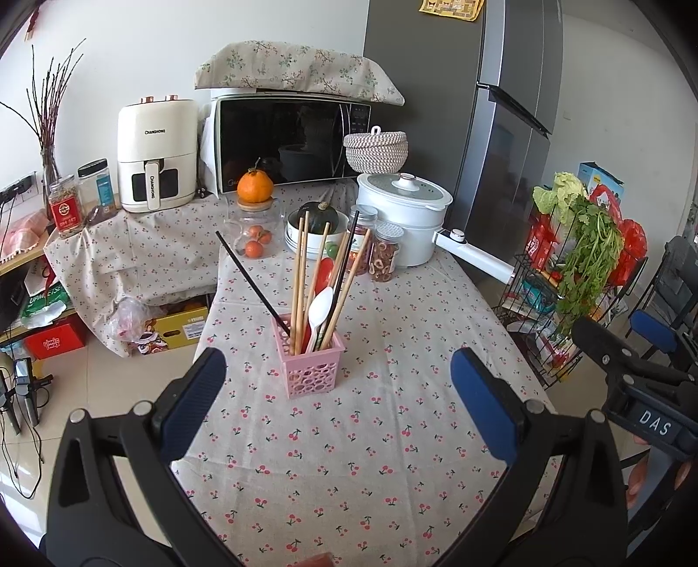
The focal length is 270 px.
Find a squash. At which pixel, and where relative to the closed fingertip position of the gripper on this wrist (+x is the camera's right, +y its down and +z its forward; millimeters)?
(316,219), offset (-46, -160, 468)

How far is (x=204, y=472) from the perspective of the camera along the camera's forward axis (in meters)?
0.229

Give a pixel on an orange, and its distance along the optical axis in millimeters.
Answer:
(255, 229), 598 millimeters

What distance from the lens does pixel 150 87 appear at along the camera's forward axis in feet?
1.754

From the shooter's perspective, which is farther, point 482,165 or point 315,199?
point 315,199

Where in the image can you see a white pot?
(401,219)

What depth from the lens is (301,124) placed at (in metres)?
0.625

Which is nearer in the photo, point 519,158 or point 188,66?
point 188,66

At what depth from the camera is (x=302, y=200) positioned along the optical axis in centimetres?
80.2

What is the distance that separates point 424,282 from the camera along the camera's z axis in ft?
1.973

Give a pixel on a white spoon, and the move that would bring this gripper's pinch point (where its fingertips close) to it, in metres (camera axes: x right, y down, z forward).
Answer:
[320,307], offset (-0.020, 0.005, 0.196)

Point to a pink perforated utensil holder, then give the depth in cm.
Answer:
(310, 366), 31.2 cm

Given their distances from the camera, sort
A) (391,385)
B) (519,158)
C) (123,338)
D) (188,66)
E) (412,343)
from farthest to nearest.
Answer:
(519,158) → (188,66) → (123,338) → (412,343) → (391,385)

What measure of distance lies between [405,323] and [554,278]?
38.2 cm

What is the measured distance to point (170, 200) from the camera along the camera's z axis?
0.582 metres

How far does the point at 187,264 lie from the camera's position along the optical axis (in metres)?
0.667

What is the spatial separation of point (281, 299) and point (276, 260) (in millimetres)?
134

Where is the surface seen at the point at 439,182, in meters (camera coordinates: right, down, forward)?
(0.330, -0.297, 0.781)

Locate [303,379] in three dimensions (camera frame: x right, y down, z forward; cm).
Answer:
(-4.4, 13.6, 32.7)

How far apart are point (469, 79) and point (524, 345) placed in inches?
30.20

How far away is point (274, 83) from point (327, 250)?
41.7cm

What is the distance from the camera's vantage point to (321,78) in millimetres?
554

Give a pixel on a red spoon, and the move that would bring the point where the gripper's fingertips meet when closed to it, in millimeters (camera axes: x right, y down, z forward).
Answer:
(324, 270), offset (-16, -40, 216)
